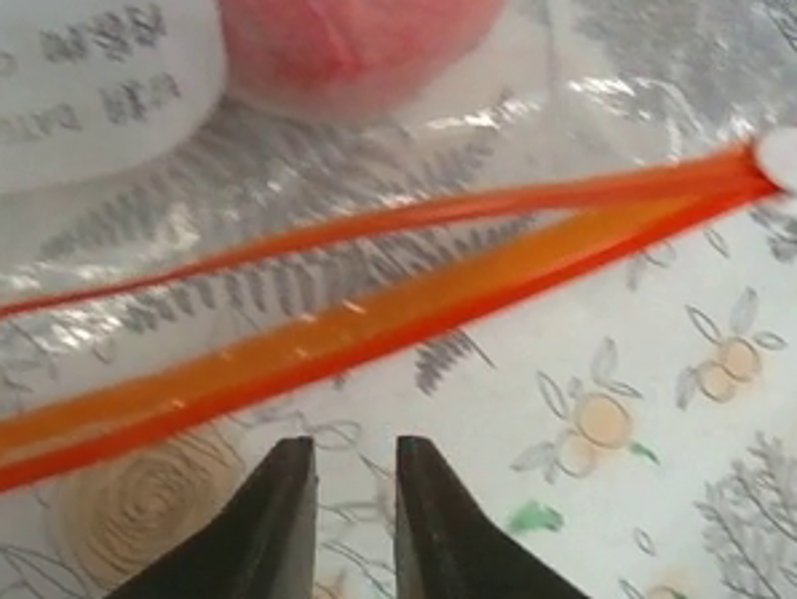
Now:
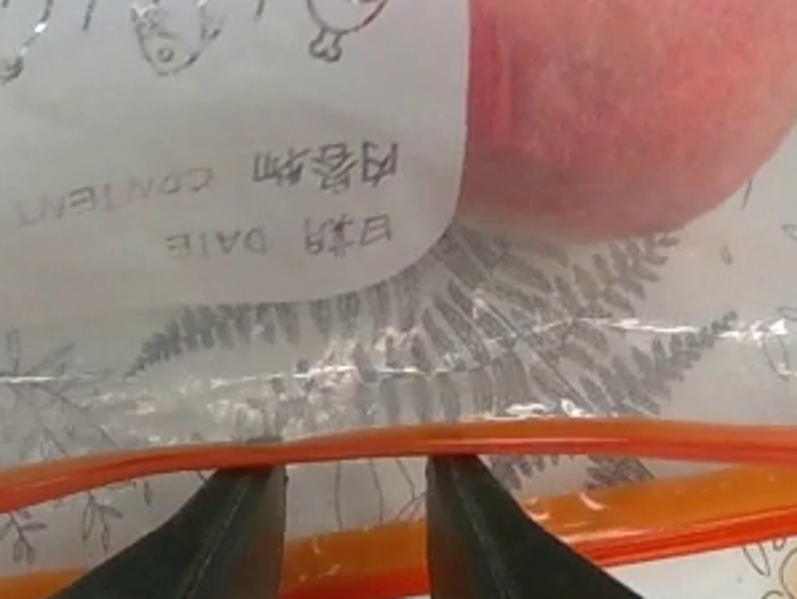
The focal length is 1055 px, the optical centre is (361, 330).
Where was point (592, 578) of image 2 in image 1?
on the gripper
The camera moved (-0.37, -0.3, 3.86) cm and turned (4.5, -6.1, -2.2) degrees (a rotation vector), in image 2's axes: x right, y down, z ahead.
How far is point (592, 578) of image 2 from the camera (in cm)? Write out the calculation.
In image 1: it moves with the camera, so can't triangulate
Depth by eye ≈ 9.3 cm
